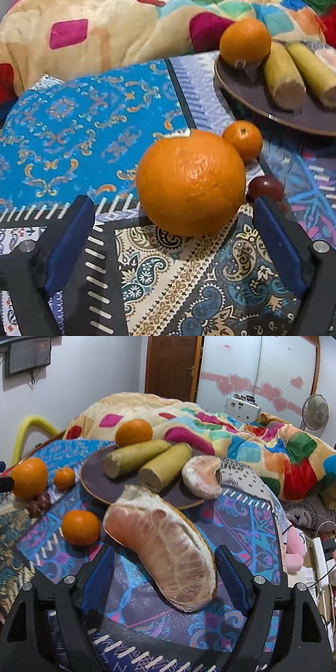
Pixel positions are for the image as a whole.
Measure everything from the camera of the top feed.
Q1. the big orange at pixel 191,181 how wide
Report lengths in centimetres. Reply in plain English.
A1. Side to side, the width of the big orange at pixel 191,181 is about 6.2 cm.

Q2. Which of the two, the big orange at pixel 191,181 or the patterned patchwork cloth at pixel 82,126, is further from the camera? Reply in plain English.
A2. Checking the big orange at pixel 191,181 against the patterned patchwork cloth at pixel 82,126, the farther from the camera turns out to be the patterned patchwork cloth.

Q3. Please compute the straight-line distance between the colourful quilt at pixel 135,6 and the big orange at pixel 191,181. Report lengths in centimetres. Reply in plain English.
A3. Straight-line distance, the colourful quilt at pixel 135,6 to the big orange at pixel 191,181: 50.8 cm.

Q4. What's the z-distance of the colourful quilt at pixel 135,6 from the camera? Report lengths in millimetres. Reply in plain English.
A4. The colourful quilt at pixel 135,6 sits 493 mm from the camera.

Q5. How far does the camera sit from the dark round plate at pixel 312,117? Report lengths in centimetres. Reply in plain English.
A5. Relative to the camera, the dark round plate at pixel 312,117 sits at a depth of 20.7 cm.

